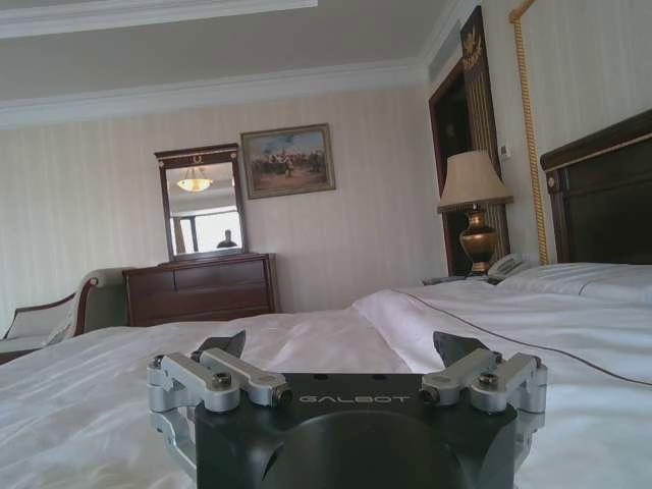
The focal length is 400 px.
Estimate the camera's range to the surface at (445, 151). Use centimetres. 333.0 centimetres
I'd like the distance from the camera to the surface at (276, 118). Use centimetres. 350.7 centimetres
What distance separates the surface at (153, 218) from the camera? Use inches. 136.5 inches
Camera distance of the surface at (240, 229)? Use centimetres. 345.0 centimetres
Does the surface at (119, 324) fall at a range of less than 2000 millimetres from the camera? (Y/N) N
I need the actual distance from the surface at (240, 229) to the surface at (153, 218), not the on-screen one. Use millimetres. 775 millimetres
